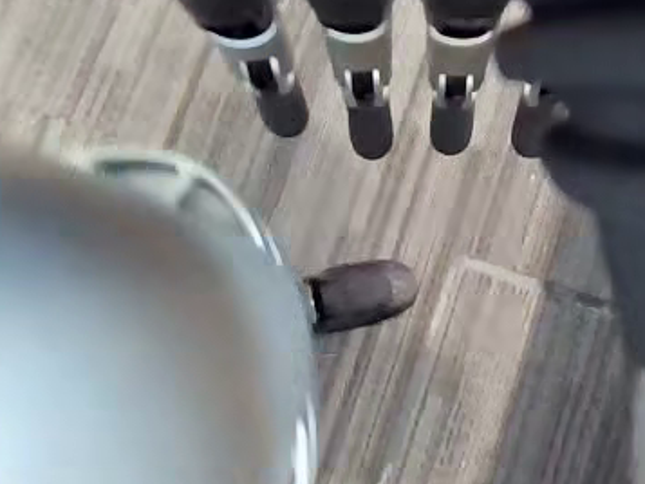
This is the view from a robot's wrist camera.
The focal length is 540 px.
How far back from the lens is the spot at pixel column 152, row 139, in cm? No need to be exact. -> That's 58cm.
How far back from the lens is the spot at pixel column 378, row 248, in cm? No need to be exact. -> That's 55cm.
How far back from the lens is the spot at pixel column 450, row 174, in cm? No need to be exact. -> That's 55cm.
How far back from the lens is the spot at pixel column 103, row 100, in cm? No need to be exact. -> That's 59cm.
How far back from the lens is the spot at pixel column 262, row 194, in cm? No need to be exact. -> That's 56cm.
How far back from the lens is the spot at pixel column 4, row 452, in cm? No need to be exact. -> That's 12cm.
